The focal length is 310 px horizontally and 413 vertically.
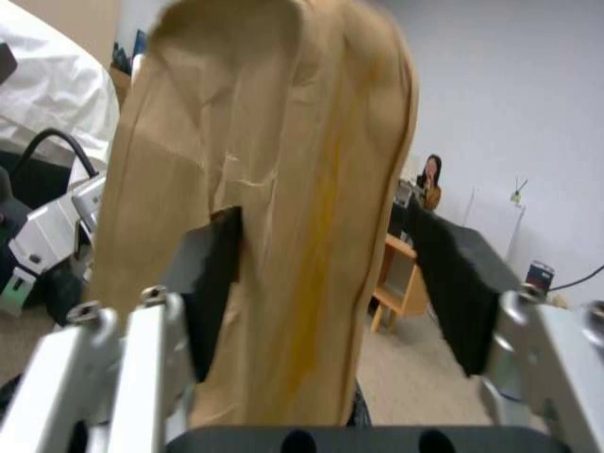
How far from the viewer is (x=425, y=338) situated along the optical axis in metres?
1.93

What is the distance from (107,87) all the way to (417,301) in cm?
154.1

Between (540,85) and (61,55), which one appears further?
(540,85)

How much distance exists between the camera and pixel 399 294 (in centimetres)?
178.7

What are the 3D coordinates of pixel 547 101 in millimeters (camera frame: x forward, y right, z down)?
(3367, 2749, -1035)

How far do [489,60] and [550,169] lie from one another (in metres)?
1.19

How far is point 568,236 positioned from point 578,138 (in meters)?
0.79

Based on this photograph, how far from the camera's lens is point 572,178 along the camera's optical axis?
3.22 m

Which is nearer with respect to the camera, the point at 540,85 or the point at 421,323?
the point at 421,323

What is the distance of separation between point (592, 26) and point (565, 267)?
1.90 m

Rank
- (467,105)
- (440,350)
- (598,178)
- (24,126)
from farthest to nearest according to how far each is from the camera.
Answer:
(467,105) > (598,178) > (440,350) > (24,126)

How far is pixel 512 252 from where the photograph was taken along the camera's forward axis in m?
3.51

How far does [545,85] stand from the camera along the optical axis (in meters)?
3.38

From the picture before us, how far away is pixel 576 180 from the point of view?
10.500ft

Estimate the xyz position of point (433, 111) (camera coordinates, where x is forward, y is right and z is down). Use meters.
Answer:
(3.951, 1.725, -1.117)

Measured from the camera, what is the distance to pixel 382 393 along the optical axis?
1.17 meters

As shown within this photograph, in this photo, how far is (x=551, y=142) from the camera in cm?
333.3
